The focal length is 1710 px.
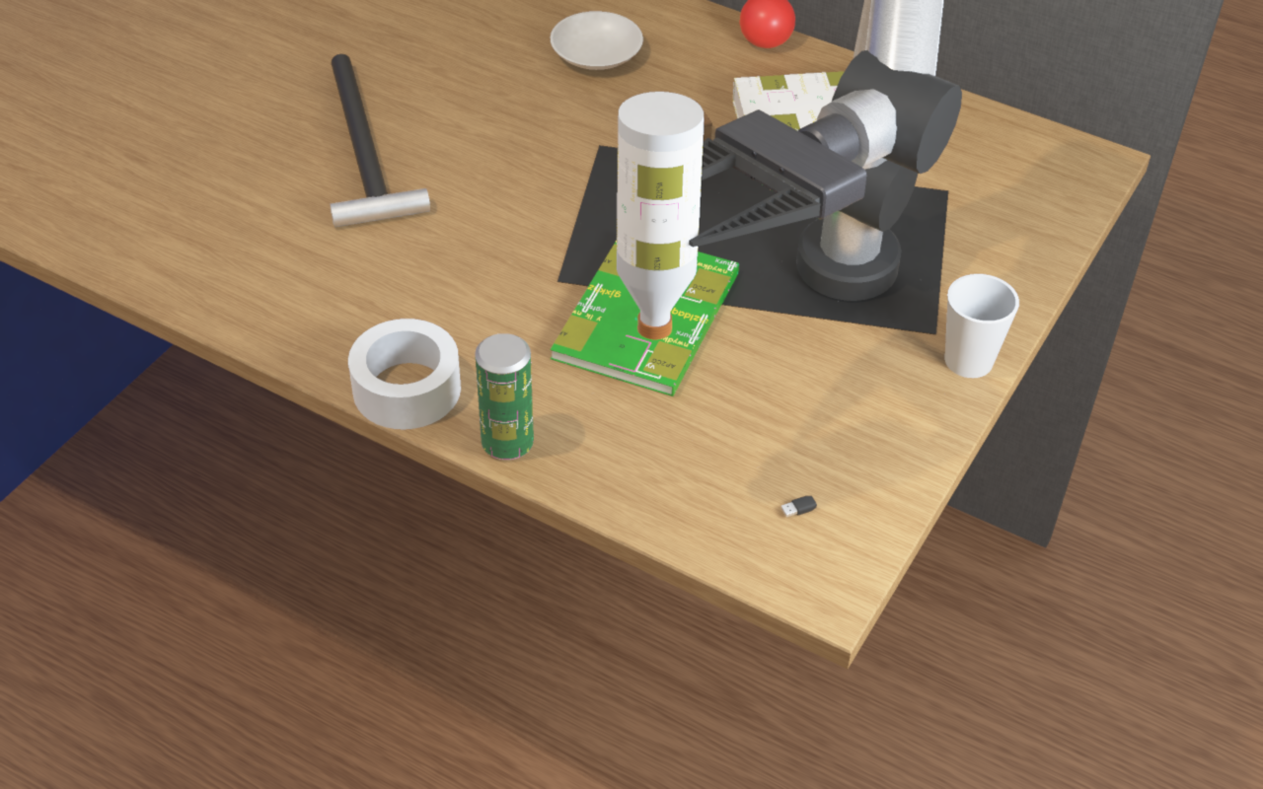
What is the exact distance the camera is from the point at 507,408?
5.422ft

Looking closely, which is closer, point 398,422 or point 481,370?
point 481,370

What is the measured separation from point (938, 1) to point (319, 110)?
83.4 cm

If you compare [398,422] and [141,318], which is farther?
[141,318]

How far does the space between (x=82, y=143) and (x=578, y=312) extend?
2.180ft

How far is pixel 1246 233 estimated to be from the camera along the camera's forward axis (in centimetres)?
329.0

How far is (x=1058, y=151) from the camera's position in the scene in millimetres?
2061

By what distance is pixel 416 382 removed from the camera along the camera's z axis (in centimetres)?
171.8

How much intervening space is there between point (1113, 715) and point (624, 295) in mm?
1163

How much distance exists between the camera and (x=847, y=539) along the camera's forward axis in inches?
65.07

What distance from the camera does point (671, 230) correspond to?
4.587 feet

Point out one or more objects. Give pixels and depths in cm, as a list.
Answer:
- book (616,336): 181.2 cm
- bottle (658,202): 137.9 cm

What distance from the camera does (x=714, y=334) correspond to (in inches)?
72.41

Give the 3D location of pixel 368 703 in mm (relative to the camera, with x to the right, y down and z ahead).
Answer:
(-390, 459, 2539)

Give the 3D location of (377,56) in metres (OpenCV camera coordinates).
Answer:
(-0.321, -0.427, 2.165)

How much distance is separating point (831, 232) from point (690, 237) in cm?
46.5

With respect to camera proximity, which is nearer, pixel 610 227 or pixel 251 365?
pixel 251 365

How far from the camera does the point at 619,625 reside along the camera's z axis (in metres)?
2.642
